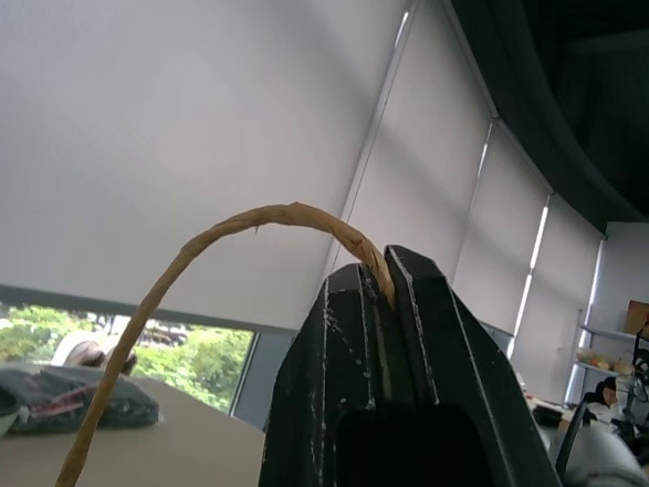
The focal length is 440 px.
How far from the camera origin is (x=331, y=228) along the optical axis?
8.5 centimetres

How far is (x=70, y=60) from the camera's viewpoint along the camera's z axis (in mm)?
711

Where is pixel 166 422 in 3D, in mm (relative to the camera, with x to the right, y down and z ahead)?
(-249, 282, 687)

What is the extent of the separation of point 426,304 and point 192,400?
0.839 meters

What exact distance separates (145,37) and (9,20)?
224mm

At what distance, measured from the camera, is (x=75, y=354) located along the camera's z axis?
1077 millimetres

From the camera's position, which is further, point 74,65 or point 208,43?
point 208,43

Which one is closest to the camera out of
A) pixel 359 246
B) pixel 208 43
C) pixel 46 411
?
pixel 359 246

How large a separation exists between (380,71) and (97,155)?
3.143ft

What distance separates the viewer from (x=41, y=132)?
695 millimetres

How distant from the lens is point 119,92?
0.786 meters

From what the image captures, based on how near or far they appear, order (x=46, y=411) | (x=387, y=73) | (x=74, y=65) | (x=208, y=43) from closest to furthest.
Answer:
(x=46, y=411), (x=74, y=65), (x=208, y=43), (x=387, y=73)

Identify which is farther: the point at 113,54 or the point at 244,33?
the point at 244,33

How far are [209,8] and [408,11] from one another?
839 mm

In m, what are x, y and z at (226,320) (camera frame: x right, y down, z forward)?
(-0.240, 0.188, 1.073)

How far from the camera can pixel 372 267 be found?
0.083 m

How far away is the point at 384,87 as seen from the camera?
4.727 ft

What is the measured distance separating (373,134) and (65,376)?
1.121 meters

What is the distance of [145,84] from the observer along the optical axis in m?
0.823

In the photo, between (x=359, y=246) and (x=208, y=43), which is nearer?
(x=359, y=246)

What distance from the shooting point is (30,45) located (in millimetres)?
662

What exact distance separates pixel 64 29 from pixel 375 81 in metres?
0.930

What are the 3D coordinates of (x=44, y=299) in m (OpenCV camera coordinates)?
(-0.476, 0.095, 0.745)
